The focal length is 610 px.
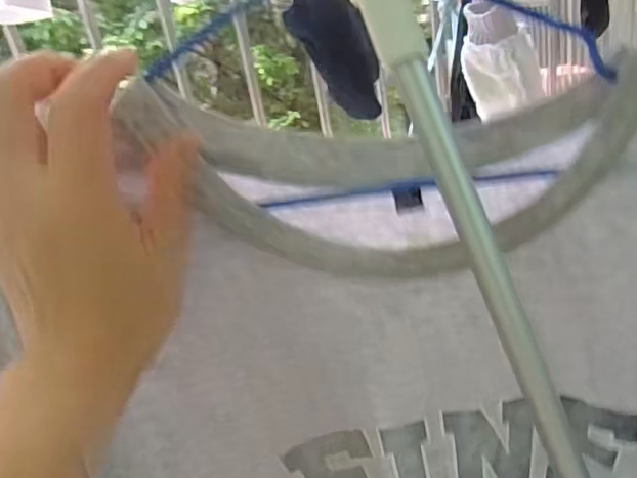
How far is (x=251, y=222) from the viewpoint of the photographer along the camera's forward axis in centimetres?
31.0

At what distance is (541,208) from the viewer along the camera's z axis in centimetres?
29.3

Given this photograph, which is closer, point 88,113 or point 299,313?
point 88,113

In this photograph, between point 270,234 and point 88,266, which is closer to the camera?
point 88,266

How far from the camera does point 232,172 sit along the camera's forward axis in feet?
1.02

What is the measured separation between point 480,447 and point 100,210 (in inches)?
9.31

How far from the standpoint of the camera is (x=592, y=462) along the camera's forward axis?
344 mm

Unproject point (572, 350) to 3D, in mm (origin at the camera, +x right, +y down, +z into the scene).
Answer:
(144, 64, 321)

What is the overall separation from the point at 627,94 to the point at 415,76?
0.11m

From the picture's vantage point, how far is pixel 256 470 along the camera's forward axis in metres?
0.36

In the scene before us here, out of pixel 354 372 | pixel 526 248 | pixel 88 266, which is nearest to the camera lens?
pixel 88 266

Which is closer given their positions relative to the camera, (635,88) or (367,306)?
(635,88)

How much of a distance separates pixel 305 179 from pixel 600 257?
161 mm

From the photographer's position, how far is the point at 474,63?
2.303ft

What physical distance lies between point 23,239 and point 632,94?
0.27 m

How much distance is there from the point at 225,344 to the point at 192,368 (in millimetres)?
23

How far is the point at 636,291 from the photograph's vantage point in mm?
304

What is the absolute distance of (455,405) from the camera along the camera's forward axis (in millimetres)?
335

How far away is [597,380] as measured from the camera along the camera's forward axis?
32.3 cm

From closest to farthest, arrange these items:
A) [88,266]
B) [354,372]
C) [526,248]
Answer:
[88,266]
[526,248]
[354,372]

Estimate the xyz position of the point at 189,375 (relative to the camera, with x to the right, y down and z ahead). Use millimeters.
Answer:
(-64, 72, 340)

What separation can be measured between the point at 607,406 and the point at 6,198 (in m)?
0.31

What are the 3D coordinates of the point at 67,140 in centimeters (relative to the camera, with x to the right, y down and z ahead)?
(-9.1, -3.6, 25.6)
